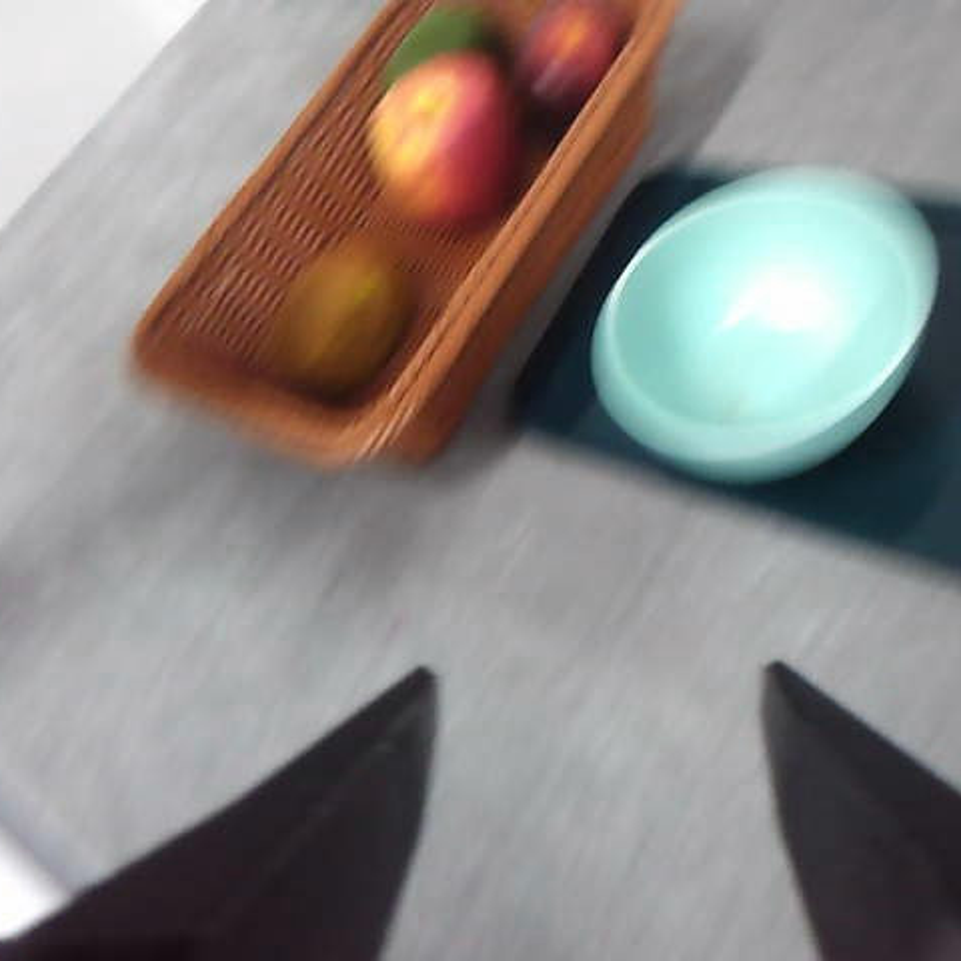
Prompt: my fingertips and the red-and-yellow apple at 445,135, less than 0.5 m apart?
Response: Yes.

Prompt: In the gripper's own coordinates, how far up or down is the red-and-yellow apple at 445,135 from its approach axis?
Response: 0.068 m up.

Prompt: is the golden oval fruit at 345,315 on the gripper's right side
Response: No.

